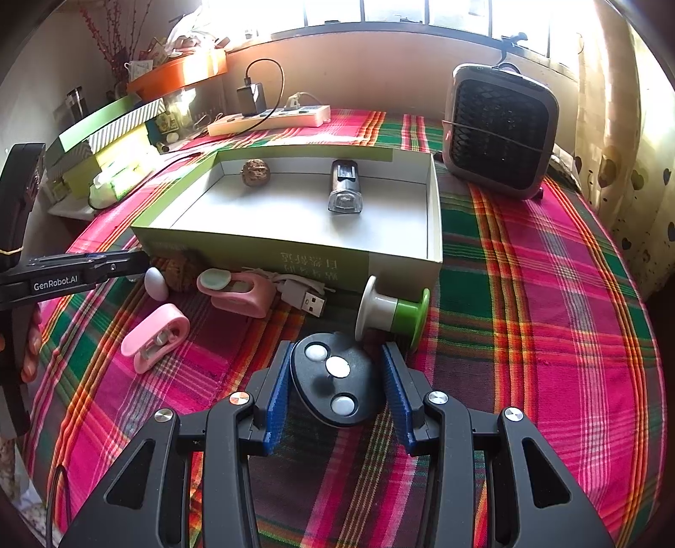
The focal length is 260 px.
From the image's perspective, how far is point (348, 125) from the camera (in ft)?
1.31

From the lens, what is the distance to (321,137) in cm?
34.9

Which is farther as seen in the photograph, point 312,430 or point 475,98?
point 475,98

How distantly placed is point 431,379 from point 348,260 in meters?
0.08

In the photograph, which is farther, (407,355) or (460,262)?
(460,262)

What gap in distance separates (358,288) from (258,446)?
10.6cm

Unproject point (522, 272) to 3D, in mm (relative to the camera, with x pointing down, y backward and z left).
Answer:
(-2, -160, -139)

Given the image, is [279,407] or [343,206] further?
[343,206]

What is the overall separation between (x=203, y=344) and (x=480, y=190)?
28.1 centimetres

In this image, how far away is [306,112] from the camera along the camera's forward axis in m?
0.39

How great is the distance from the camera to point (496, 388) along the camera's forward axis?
0.361 feet

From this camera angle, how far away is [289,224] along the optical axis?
8.11 inches

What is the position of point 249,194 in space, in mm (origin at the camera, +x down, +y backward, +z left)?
(-80, -245, 88)

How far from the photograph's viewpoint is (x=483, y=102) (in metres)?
0.18

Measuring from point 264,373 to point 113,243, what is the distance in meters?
0.29

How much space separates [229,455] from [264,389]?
3.2cm

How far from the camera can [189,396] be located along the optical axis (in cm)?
11.6

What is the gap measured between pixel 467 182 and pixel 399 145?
0.405 ft

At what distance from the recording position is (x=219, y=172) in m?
0.28

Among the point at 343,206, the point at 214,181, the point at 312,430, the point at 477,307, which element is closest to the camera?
the point at 312,430

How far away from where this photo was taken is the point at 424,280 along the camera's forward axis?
135 mm

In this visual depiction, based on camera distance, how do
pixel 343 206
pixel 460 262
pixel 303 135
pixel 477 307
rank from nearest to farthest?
pixel 477 307 < pixel 460 262 < pixel 343 206 < pixel 303 135

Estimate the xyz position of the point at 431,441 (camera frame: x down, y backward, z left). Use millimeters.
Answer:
(50, -62, -28)
